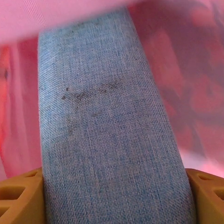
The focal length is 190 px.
[request] In the eye-in-hand camera, how far vertically is the blue-grey fabric case near x=102, y=139 from the gripper's approach line? [mm]
[reply] 23 mm up.
[request] How far do I need to slide sideways to line up with the blue-grey fabric case near x=102, y=139? [mm]
[reply] 9 mm to the left.
[request] Checking: how far is the blue-grey fabric case near x=102, y=139 from my camera right now? [mm]
[reply] Roughly 84 mm.
